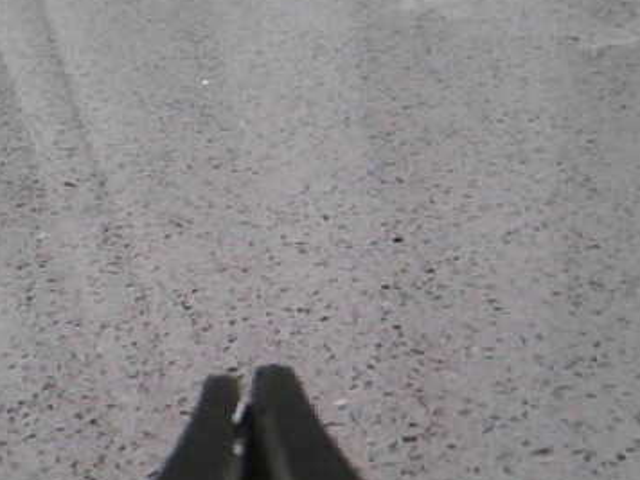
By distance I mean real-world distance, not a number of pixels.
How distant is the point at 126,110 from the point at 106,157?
44 mm

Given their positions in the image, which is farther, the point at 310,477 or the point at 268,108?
the point at 268,108

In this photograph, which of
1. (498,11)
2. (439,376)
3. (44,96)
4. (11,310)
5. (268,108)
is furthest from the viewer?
(498,11)

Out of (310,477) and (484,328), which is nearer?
(310,477)

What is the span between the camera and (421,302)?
0.838 feet

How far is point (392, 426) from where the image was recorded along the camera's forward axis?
217 mm

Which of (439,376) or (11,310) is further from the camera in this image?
(11,310)

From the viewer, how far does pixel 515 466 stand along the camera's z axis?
20.4 cm

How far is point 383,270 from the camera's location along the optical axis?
0.270 m

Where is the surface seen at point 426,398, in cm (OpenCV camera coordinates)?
(2.6, 3.9, 22.4)

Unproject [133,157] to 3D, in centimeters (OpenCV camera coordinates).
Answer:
(-7.5, -3.3, 34.8)

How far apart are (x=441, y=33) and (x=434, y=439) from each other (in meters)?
0.263

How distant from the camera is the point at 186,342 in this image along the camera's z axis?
0.817 feet

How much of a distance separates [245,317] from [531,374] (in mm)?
80

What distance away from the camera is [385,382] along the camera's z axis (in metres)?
0.229

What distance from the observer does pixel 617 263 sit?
0.263 metres

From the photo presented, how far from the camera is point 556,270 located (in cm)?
26.3

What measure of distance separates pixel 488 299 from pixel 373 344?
37mm

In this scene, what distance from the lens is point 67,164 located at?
1.139 ft

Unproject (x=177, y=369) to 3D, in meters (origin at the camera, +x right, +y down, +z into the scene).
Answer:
(-0.039, 0.035, 0.240)

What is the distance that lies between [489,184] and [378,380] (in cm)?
10.3

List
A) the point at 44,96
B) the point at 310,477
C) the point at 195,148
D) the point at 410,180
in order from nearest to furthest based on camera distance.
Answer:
the point at 310,477 → the point at 410,180 → the point at 195,148 → the point at 44,96
